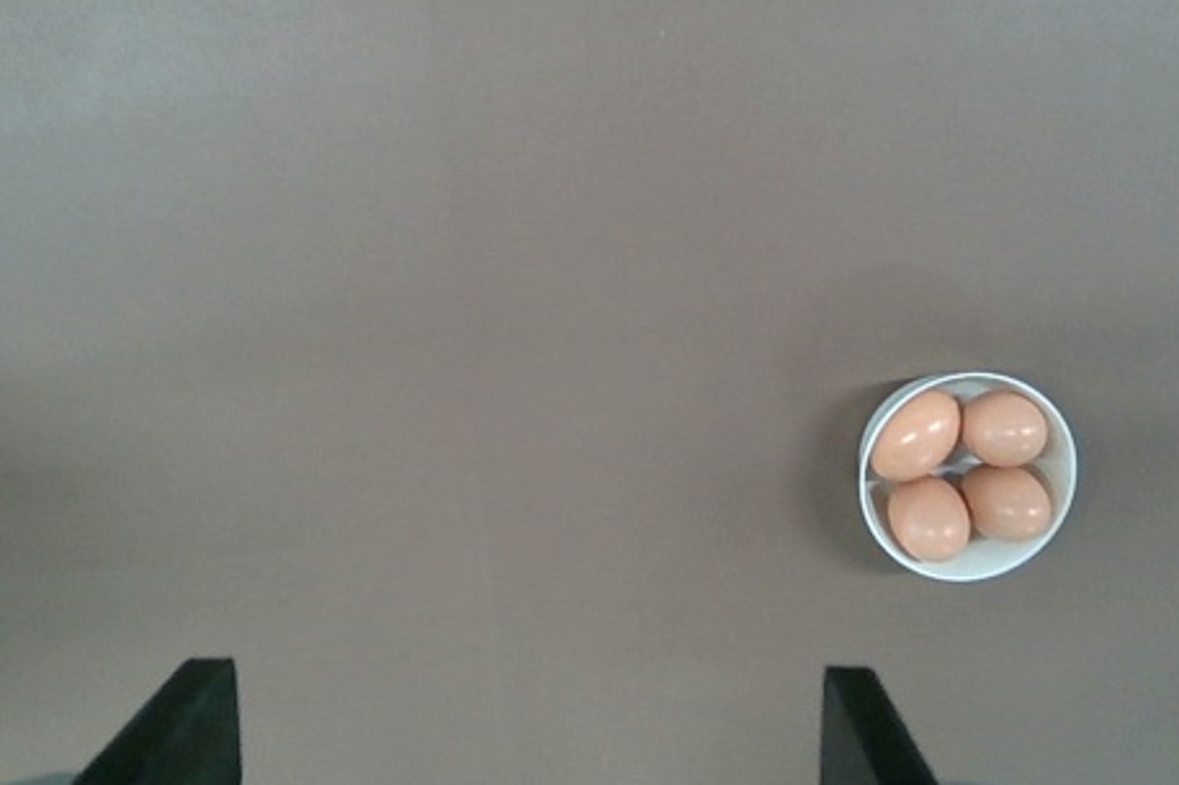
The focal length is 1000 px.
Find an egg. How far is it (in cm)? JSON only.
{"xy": [920, 433], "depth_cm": 54.1}
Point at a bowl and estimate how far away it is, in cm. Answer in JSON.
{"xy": [984, 562], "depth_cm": 54.8}
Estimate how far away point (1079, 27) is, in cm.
54.1
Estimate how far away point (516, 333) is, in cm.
56.9
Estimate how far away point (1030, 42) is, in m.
0.542
